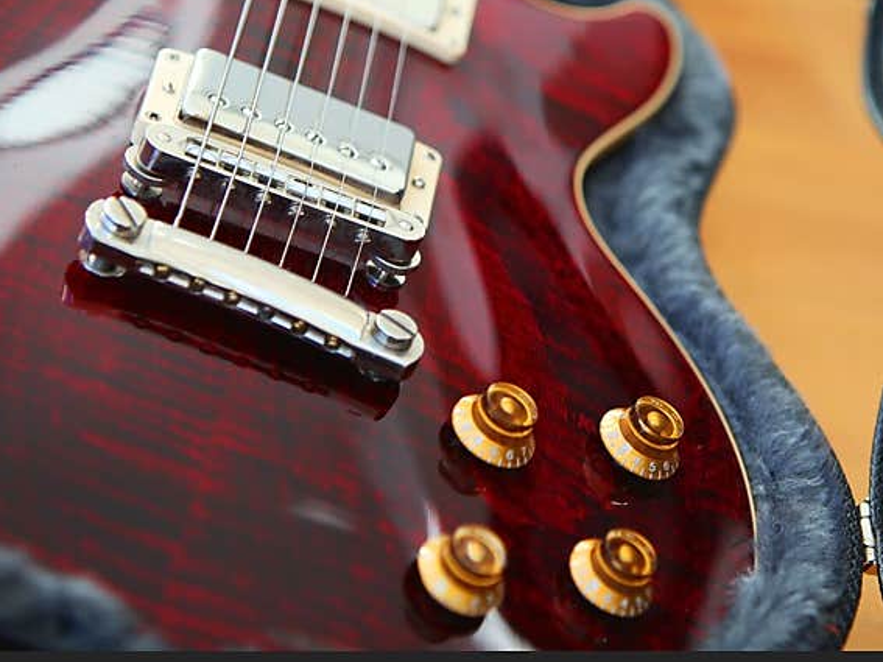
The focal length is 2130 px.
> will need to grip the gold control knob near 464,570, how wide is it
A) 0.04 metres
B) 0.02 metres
B)
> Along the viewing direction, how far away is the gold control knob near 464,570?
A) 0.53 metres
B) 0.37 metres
A)
